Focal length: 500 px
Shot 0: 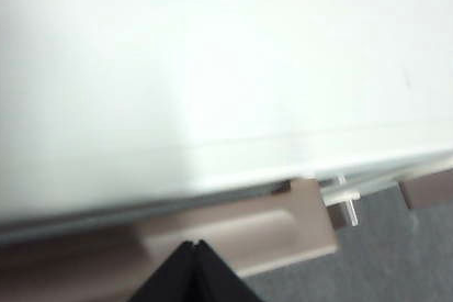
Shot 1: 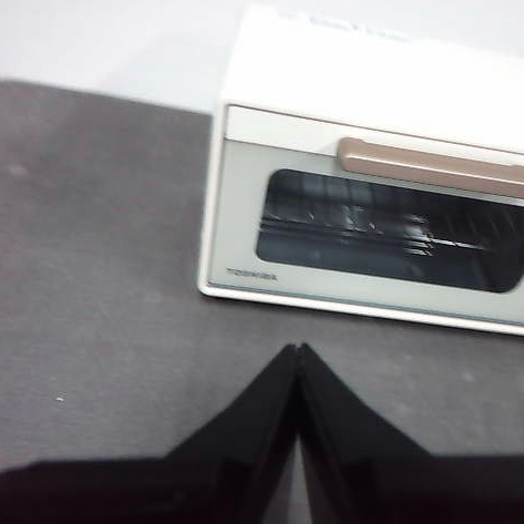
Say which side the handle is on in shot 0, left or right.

left

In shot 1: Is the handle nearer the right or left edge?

right

